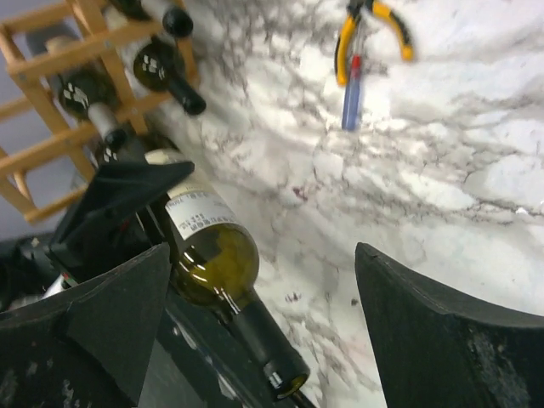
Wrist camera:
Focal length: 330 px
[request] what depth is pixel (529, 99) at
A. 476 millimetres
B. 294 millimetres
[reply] B
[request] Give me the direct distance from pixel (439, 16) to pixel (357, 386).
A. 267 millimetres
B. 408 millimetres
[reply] B
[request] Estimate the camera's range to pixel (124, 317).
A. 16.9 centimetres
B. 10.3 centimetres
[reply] B
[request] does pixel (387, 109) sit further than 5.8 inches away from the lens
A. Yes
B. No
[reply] A
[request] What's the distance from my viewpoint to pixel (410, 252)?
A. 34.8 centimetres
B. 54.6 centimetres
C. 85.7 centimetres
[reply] A
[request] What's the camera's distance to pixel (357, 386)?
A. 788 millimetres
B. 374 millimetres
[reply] B
